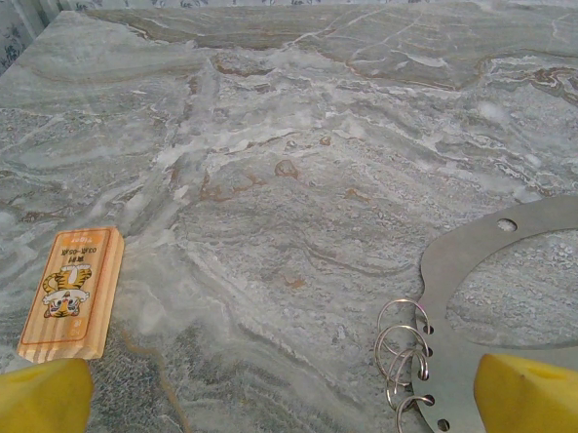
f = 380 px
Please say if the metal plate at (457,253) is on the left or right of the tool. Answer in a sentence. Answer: Pretty sure it's right.
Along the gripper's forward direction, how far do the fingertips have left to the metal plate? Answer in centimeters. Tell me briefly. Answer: Still 9.1 centimeters.
